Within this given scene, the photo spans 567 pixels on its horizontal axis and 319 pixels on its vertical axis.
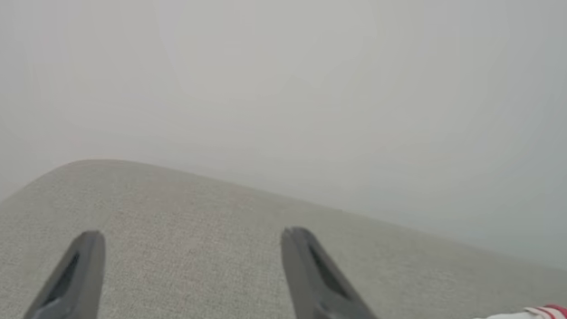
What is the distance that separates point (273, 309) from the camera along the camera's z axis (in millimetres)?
321

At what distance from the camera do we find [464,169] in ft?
2.13

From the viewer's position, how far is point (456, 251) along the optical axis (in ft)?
1.52

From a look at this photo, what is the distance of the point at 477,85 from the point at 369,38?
0.15 m

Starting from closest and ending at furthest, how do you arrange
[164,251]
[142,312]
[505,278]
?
[142,312], [164,251], [505,278]

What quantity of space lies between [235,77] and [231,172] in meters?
0.14

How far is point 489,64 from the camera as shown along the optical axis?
0.60 m

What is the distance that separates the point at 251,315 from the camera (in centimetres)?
31.0

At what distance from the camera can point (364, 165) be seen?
0.66 m

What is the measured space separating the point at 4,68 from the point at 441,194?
0.69 meters

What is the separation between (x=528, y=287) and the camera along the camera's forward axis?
16.91 inches

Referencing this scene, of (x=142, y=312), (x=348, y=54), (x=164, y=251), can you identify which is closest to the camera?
(x=142, y=312)

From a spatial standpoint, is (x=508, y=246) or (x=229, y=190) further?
(x=508, y=246)

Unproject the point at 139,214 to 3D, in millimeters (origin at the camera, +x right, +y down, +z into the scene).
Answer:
(-137, 53, 407)

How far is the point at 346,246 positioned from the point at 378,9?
0.32 m

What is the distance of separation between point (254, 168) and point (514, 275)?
1.141 feet

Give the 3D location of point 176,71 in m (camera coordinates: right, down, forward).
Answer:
(-0.153, -0.127, 0.625)

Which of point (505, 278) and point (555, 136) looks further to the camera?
point (555, 136)

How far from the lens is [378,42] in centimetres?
59.8

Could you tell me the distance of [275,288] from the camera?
34.2 cm

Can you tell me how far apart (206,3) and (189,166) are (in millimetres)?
236

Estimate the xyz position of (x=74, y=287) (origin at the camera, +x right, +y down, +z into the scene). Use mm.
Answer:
(-40, 25, 79)

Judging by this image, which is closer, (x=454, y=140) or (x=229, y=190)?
(x=229, y=190)
